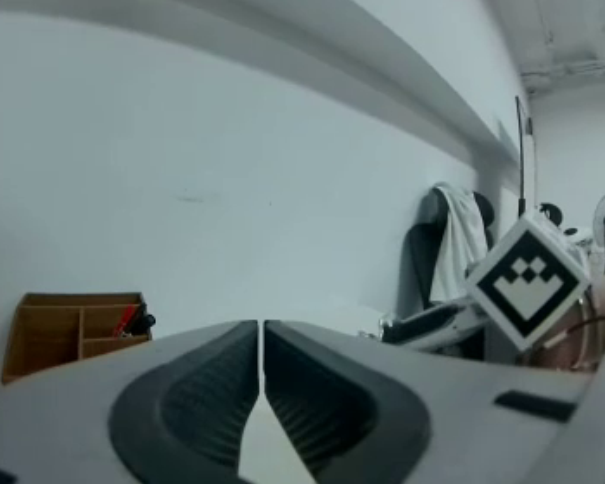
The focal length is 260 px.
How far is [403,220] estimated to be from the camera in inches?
36.95

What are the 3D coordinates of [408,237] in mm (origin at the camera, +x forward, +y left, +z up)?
(982, -400, 8)

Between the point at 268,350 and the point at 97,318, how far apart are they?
1.168 feet

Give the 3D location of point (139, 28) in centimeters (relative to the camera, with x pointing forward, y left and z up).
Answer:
(29.9, 27.7, 36.8)

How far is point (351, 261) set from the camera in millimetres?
771

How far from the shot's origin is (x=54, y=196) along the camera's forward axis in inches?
11.22

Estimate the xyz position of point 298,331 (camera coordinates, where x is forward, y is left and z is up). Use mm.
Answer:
(104, 1, -35)

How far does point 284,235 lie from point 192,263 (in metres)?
0.216

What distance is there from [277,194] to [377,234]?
41.2cm

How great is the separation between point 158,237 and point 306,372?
41.1 cm

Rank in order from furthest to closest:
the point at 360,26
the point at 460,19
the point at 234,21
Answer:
the point at 460,19
the point at 360,26
the point at 234,21

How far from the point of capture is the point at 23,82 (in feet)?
0.678

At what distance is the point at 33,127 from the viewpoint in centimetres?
23.9

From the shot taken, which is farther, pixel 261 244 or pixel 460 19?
pixel 460 19

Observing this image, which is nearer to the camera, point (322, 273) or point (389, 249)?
point (322, 273)

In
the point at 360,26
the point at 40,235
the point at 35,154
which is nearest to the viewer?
the point at 35,154

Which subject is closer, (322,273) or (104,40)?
(104,40)

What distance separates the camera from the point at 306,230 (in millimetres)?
635

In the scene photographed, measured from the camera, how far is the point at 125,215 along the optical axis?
1.201 feet

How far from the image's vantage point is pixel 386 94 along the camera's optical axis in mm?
781

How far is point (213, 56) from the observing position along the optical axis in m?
0.402

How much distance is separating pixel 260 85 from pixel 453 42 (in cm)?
87.6

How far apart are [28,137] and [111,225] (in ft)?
0.645
